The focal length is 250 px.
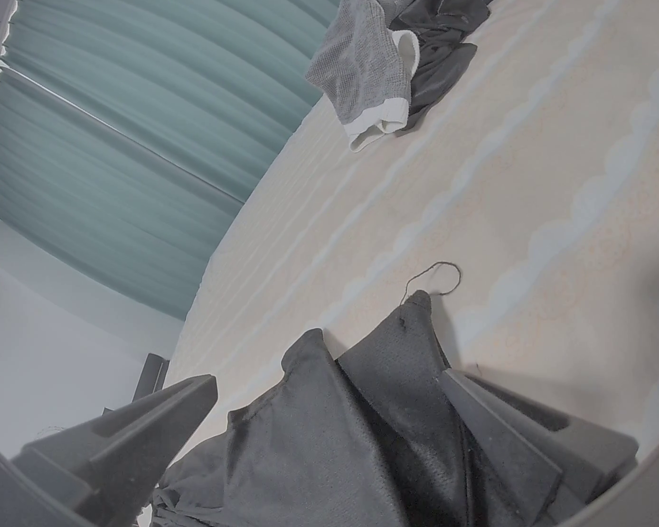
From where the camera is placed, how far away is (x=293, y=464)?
0.143 meters

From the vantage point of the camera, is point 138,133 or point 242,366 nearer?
point 242,366

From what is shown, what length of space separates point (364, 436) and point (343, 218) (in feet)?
0.646

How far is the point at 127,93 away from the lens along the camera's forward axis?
3.347ft

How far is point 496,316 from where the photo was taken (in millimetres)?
97

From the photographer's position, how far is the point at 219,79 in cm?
113.0

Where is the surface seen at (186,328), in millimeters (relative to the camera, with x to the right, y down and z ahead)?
(-629, 290, 980)

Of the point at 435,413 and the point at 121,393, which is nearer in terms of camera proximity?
the point at 435,413

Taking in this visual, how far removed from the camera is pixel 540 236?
0.303 feet

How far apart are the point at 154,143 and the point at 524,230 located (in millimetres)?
1877

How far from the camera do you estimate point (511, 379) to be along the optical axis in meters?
0.080

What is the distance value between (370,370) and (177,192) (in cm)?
189.5

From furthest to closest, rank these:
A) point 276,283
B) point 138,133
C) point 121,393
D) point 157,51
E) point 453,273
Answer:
point 121,393
point 138,133
point 157,51
point 276,283
point 453,273

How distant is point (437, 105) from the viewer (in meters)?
0.205

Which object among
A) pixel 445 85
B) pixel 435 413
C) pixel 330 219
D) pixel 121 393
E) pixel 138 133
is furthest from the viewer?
pixel 121 393

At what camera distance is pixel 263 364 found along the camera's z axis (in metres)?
0.255

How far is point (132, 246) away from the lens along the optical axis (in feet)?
5.816

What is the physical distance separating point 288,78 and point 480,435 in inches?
63.57

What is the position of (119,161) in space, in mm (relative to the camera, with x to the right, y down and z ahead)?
(-1466, -700, 1301)

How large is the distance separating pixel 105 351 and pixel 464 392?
278.1 cm

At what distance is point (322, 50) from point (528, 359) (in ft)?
1.317

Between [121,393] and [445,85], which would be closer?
[445,85]

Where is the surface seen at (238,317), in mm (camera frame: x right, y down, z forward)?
(-155, 93, 404)
